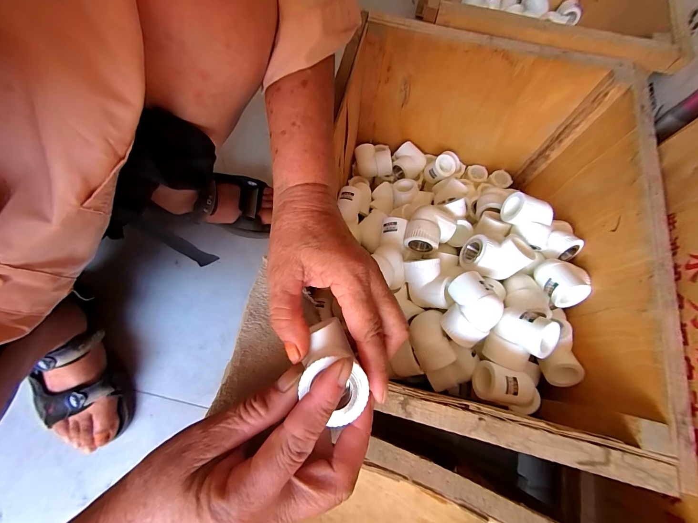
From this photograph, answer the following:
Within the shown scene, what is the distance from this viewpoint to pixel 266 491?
0.14 m

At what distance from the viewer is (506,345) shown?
0.942 feet

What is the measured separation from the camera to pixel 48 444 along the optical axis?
420 millimetres

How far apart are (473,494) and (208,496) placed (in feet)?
0.57

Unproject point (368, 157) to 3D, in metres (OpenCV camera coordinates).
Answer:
(0.032, -0.173, 0.493)

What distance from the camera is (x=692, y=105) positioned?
338 millimetres

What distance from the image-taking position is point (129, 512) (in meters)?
0.15

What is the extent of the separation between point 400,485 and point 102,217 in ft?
1.52

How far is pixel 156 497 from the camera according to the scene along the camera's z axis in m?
0.14

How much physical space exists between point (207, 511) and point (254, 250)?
426 millimetres

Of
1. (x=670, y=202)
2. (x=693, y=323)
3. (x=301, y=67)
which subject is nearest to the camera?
(x=301, y=67)

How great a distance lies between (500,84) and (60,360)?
671mm

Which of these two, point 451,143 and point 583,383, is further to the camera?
point 451,143

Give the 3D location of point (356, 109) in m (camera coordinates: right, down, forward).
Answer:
(0.011, -0.233, 0.456)

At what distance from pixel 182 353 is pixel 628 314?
56.5 centimetres

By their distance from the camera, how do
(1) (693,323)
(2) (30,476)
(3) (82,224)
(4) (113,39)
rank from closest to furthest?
(4) (113,39) → (3) (82,224) → (1) (693,323) → (2) (30,476)

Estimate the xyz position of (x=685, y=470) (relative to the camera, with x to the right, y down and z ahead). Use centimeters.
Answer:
(24.2, 15.0, 21.3)

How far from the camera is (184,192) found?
0.43 m

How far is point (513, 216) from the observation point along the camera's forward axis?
13.46 inches

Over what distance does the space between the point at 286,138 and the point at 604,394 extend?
1.180ft

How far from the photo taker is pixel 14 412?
0.42 meters

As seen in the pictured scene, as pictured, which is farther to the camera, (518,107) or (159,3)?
(518,107)

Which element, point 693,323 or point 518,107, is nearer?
point 693,323
